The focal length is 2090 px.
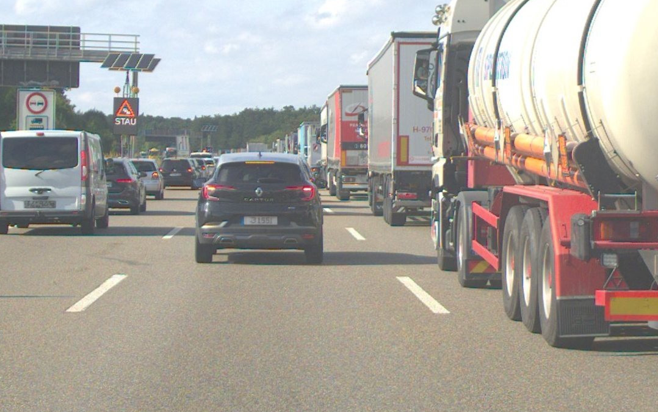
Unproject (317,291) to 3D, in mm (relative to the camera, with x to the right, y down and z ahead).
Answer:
(-128, 938, 23001)

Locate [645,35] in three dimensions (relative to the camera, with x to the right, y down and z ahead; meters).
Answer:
(2.22, -1.19, 14.70)

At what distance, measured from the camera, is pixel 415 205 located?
147 ft

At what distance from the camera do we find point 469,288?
23744mm

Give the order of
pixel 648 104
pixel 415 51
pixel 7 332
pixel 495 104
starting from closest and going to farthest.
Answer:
pixel 648 104
pixel 7 332
pixel 495 104
pixel 415 51

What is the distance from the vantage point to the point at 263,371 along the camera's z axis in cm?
1464

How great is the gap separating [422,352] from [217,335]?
218 centimetres

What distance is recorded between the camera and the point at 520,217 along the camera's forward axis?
73.5ft

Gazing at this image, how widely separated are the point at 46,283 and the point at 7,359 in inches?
348

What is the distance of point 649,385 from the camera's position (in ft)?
46.3

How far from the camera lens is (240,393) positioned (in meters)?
13.2

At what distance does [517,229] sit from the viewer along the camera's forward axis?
1969 cm

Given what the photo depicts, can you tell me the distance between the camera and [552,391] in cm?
1362

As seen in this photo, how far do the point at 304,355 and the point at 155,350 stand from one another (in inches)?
46.1

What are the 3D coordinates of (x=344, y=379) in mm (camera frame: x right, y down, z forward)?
(105, 1184, 14372)

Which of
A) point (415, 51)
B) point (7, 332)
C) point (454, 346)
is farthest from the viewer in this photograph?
point (415, 51)

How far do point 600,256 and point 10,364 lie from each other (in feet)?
14.3

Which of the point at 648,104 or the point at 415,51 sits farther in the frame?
the point at 415,51

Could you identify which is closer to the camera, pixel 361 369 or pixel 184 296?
pixel 361 369

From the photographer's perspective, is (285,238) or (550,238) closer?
(550,238)

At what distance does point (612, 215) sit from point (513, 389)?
2828 mm

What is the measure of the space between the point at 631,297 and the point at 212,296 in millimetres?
8732

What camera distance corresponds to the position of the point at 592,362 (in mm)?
15572
